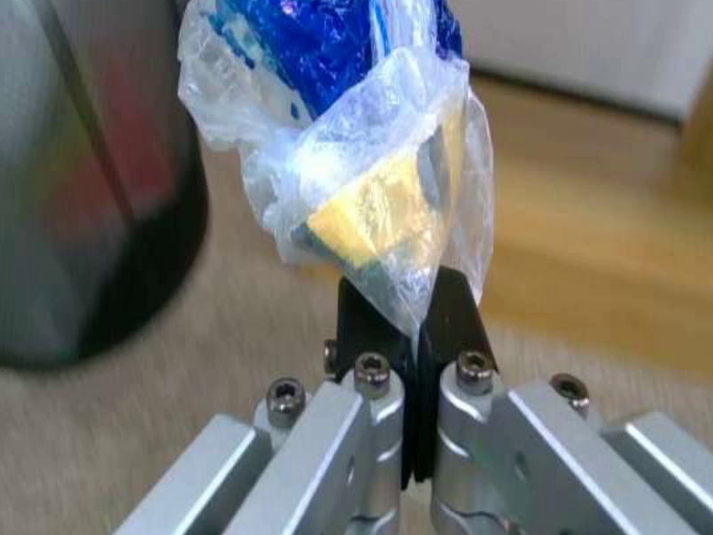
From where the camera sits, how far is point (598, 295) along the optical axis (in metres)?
0.444

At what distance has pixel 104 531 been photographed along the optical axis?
32.4cm

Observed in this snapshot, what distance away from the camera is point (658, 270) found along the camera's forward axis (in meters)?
0.491

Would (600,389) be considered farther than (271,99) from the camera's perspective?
Yes

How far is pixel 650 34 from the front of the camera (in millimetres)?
890

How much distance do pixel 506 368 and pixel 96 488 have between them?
39.0cm

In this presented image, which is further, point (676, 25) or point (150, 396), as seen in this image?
point (676, 25)

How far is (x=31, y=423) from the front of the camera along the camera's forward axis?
14.58 inches

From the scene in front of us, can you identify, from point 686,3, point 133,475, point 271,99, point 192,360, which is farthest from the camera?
point 686,3

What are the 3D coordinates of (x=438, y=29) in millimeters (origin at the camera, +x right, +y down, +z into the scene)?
(23, -49, 117)

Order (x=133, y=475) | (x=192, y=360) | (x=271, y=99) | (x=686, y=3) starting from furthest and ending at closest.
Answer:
(x=686, y=3) > (x=192, y=360) > (x=133, y=475) > (x=271, y=99)

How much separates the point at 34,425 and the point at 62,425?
0.023m

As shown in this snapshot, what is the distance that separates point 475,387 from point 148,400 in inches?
15.15

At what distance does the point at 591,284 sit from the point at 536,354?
0.080 meters

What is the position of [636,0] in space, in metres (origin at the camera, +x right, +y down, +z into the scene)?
(0.575, -0.412, 0.870)

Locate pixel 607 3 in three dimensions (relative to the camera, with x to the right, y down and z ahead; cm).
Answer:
(52.2, -41.2, 88.2)

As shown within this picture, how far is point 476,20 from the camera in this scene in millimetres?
938

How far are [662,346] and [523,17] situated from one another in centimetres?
66.4

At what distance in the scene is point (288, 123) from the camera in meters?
0.113

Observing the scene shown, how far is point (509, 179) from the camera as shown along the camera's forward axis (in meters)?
0.586

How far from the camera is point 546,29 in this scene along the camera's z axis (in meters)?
0.921

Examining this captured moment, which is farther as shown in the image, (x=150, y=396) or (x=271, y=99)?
(x=150, y=396)

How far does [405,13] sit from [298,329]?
39.4 cm
